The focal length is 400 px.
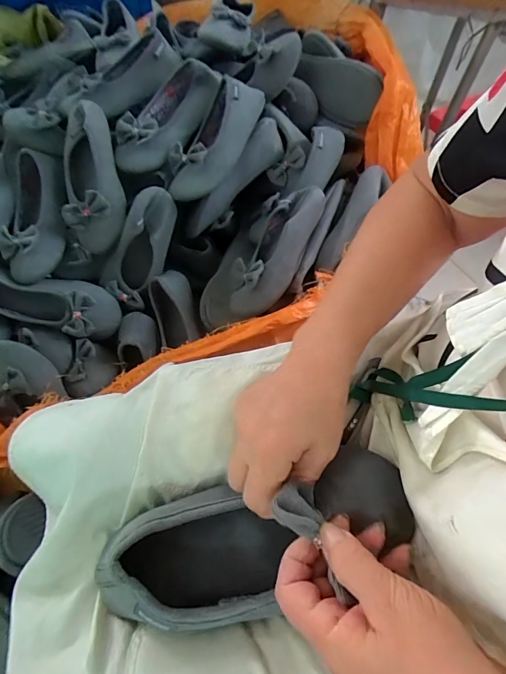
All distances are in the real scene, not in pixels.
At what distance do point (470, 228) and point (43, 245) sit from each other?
0.634 meters

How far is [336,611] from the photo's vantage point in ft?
0.736

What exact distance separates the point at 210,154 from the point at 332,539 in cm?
59.7

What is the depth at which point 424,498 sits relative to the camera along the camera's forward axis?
250 millimetres

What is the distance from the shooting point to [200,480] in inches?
12.85

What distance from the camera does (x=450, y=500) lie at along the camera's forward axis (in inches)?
9.16

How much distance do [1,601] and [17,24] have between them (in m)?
1.455

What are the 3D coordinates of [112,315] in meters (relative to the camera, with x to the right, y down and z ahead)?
(-0.238, -0.036, 0.672)

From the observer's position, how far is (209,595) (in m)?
0.298

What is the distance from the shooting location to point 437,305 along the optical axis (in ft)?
1.257

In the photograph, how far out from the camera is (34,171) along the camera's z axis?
70.2 centimetres

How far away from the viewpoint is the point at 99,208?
650 mm

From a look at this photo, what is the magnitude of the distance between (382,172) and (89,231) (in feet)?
1.688

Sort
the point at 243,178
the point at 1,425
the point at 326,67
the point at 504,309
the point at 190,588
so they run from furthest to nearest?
the point at 326,67, the point at 243,178, the point at 1,425, the point at 190,588, the point at 504,309

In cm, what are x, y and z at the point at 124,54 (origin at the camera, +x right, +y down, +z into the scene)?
(-26.6, -58.4, 81.9)

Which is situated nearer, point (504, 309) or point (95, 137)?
point (504, 309)

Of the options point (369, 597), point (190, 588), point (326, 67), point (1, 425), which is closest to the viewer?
point (369, 597)

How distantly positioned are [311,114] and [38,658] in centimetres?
87.9

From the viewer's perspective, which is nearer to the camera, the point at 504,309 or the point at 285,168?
the point at 504,309

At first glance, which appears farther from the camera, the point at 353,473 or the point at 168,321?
the point at 168,321

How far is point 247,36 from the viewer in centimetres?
75.9

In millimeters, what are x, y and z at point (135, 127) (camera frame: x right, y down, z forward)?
(-199, -357, 675)

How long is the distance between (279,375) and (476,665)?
0.188 m
